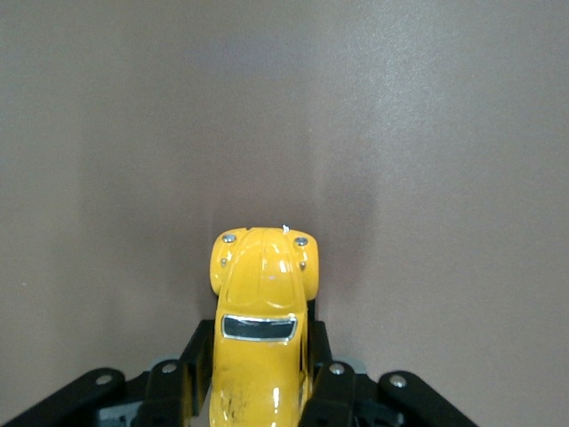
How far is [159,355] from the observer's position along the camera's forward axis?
162 millimetres

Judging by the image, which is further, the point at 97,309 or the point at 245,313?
the point at 97,309

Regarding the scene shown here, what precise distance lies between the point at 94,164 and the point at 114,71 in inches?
1.73

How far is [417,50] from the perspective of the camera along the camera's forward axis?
0.500ft

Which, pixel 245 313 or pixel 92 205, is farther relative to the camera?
pixel 92 205

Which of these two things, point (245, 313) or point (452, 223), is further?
point (452, 223)

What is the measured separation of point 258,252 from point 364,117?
7.7 cm

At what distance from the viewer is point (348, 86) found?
154 millimetres

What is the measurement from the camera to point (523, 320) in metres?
0.156

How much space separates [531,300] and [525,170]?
0.059 meters

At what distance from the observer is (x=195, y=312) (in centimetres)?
16.0

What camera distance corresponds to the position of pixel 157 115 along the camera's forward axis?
15.6cm

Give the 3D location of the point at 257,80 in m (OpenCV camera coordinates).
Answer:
(-0.013, -0.060, 0.153)

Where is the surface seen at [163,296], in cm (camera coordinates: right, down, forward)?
(-5.7, 3.8, 15.9)

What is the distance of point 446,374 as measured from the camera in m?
0.156

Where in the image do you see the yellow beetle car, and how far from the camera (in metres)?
[261,307], 0.131 metres

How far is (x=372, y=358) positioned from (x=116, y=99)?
0.554ft

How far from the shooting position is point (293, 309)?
5.19 inches
